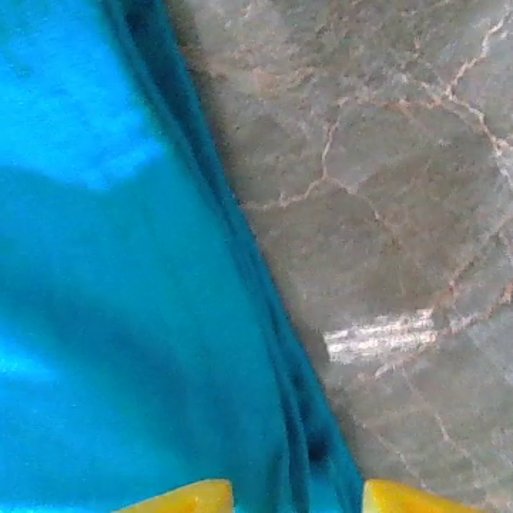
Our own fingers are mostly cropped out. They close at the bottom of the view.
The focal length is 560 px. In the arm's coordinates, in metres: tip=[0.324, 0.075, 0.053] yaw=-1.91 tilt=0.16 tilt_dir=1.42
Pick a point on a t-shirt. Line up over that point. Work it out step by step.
T-shirt: pixel (50, 245)
Going straight down, the gripper lands at: (324, 384)
Gap right in the image ≈ -0.056 m
Gap up in the image ≈ 0.032 m
Image right, in the arm's axes = (cos(yaw), sin(yaw)) = (cos(-1.91), sin(-1.91)) = (-0.333, -0.943)
Image up, in the arm's axes = (-sin(yaw), cos(yaw)) = (0.943, -0.333)
Move = gap right · image right + gap up · image up = -0.056 · (-0.333, -0.943) + 0.032 · (0.943, -0.333) = (0.049, 0.042) m
Target = tip + move = (0.324, 0.075) + (0.049, 0.042) = (0.373, 0.117) m
Distance to move = √(0.049² + 0.042²) = 0.065 m
Lined up to begin with (within 0.02 m)? 0.065 ≥ 0.02, so no
